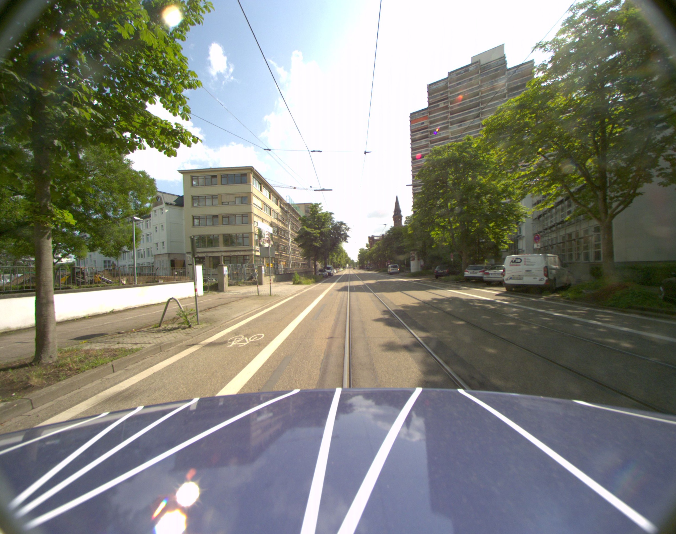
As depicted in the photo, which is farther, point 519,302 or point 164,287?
point 164,287

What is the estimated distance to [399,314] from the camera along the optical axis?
8.15 m

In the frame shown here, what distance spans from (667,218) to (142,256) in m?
94.6

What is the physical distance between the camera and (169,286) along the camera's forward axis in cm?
1176

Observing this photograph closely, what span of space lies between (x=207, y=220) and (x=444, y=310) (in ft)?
159

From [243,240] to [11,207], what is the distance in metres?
44.7

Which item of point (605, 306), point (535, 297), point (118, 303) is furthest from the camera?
point (535, 297)

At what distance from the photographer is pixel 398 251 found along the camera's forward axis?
5609 centimetres

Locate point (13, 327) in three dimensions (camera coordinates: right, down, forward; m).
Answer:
(-8.67, 1.55, 6.33)

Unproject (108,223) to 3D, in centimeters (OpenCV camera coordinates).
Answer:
(-1408, -279, 1446)

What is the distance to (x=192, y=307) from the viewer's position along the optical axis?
1099 centimetres

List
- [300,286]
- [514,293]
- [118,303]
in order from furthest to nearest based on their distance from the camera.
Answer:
[300,286], [514,293], [118,303]

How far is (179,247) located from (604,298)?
65.9 metres

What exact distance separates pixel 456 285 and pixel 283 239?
53.6 m

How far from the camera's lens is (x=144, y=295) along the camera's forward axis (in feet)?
34.0

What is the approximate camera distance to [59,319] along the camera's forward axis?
7299mm

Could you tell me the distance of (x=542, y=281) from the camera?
11.1 meters

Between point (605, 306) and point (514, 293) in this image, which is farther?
point (514, 293)

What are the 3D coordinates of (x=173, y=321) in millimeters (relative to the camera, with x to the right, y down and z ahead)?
(-5742, 1782, 8197)

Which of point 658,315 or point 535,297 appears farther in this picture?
point 535,297

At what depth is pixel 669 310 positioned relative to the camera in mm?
7128

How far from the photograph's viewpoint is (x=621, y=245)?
52.2ft

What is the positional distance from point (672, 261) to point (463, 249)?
1252 centimetres
